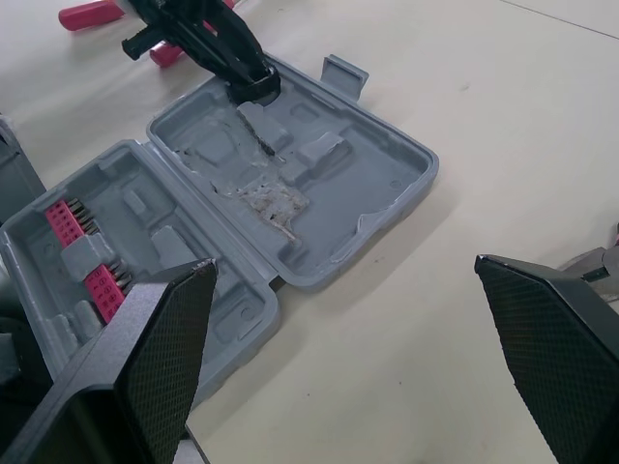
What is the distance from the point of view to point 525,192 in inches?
9.23

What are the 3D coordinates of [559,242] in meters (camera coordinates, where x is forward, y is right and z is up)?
(0.216, 0.141, -0.006)

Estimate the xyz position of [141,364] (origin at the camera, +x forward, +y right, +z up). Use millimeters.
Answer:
(61, -28, -22)

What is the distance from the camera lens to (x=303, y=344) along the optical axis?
20.9 cm

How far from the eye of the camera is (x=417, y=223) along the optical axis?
235 millimetres

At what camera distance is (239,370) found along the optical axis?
0.681 feet

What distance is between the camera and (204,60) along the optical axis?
0.287m

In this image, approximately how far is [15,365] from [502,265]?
310 millimetres

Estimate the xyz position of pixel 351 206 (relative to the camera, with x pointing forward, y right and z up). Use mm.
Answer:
(241, 25, 16)

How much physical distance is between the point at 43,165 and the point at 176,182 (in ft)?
0.497

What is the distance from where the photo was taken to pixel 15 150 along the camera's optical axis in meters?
0.347

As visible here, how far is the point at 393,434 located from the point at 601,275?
130mm

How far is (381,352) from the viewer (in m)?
0.200

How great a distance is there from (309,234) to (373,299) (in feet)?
0.183

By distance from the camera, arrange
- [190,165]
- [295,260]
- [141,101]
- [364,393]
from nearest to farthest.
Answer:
[364,393] < [295,260] < [190,165] < [141,101]

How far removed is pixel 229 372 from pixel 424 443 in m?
0.104

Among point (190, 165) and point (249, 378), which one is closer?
point (249, 378)

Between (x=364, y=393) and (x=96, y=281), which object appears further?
(x=96, y=281)

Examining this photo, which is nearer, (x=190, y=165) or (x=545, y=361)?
(x=545, y=361)

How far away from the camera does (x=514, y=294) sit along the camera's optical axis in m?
0.083

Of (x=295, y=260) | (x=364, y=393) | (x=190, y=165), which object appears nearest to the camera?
(x=364, y=393)

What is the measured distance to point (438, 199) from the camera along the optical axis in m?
0.241

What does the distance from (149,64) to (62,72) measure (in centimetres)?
10.3
